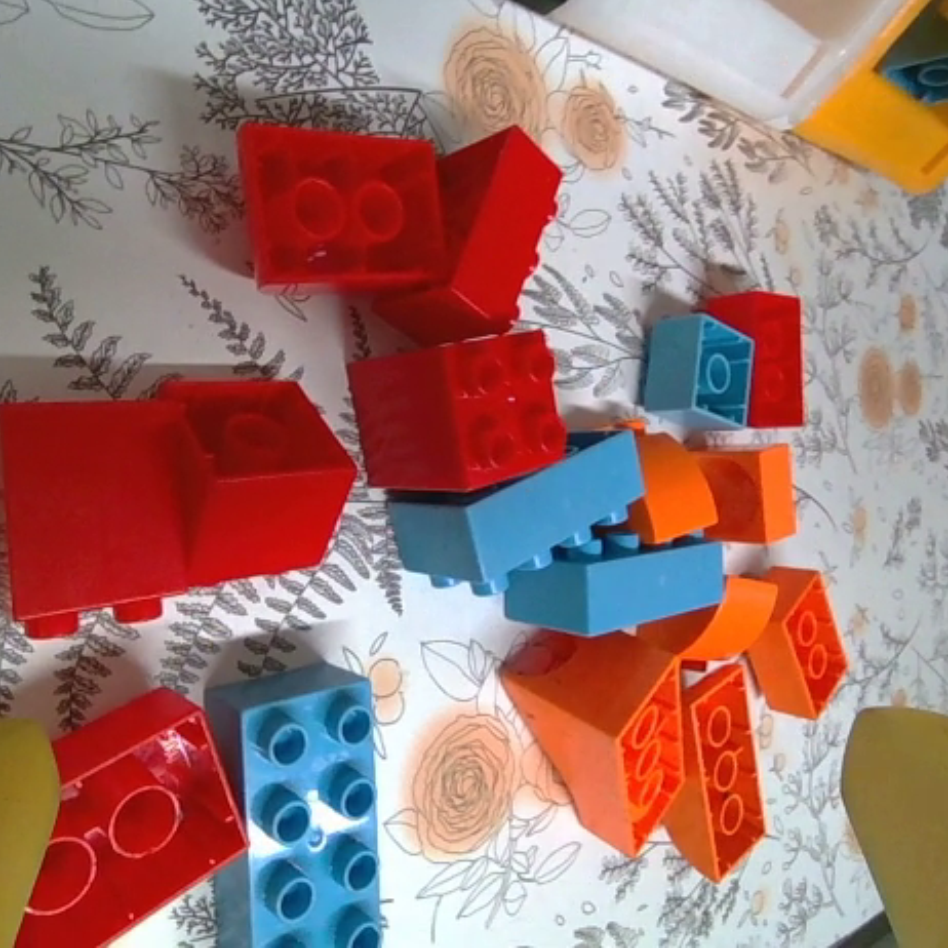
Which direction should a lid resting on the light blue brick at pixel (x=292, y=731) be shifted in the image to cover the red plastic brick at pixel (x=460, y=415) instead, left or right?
right
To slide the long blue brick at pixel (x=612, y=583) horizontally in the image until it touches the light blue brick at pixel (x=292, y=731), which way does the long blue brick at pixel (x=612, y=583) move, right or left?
left
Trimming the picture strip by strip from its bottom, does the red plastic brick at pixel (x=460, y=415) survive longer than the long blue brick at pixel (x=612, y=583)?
yes
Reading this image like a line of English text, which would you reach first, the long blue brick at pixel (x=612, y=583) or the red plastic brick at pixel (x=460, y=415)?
the red plastic brick
